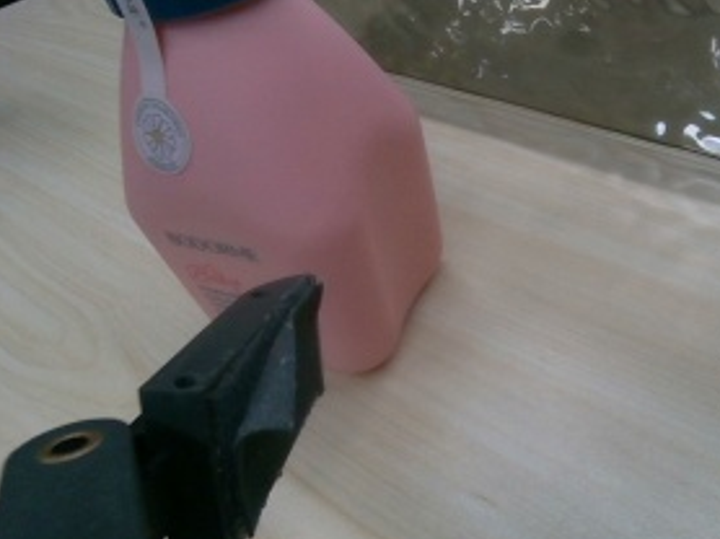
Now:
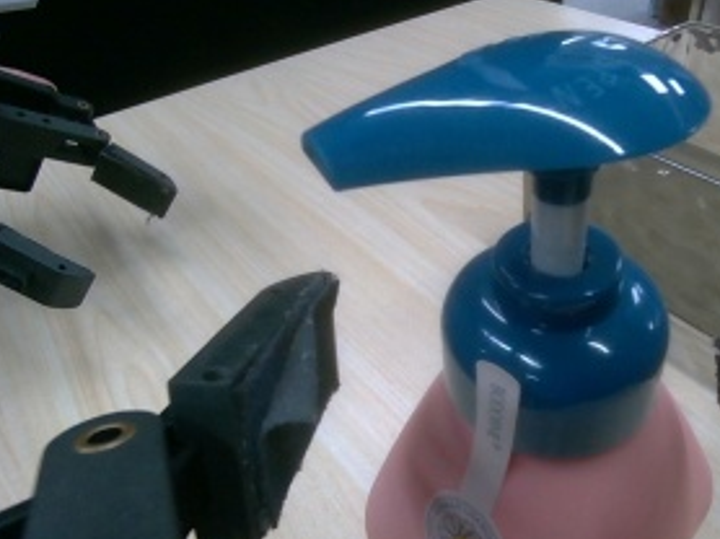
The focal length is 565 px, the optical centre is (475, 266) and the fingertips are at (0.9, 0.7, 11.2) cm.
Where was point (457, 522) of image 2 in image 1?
[150, 120]
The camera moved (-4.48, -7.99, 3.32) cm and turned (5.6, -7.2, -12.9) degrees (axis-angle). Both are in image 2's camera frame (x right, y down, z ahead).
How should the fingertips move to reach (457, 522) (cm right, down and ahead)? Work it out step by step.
Match in image 1: (150, 120)
Lens distortion: small
Corrected for the turn = (150, 120) rotated by (-5.6, 7.2, 12.9) degrees = (275, 128)
Disparity in y = 128 - 522 = -394 px
Pixels from centre = 128 - 266 = -138 px
Depth = (focal length × move down - pixels from centre × move ahead) / disparity = (565 × (-7.99) - (-138) × 3.32) / (-394) = (-4514.35 - (-458.16)) / (-394) = -4056.19 / (-394) = 10.3 cm
Right of the camera = (x - centre x) × depth / focal length = (457 - 475) × 10.3 / 565 = -0.3 cm
Down from the camera = (y - centre y) × depth / focal length = (522 - 266) × 10.3 / 565 = 4.7 cm
From the fingertips = (right, down, depth) - fingertips = (-0.3, 4.7, 10.3) - (0.9, 0.7, 11.2) = (-1.2, 4.0, -0.9) cm
Between the fingers? no
